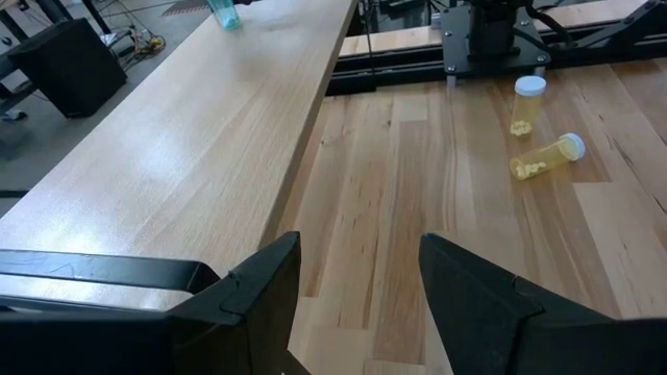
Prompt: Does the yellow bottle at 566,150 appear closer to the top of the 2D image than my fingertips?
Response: yes

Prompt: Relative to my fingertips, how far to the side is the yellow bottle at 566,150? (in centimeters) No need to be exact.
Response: right by 21

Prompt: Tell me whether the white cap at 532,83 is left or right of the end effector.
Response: right

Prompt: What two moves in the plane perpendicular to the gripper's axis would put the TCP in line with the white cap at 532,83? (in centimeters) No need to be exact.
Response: right by 18 and up by 4

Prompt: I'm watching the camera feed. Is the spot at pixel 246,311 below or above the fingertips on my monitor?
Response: below

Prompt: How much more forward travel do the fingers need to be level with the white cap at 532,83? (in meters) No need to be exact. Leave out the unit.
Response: 0.25

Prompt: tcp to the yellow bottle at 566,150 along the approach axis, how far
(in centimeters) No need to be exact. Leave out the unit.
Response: 21

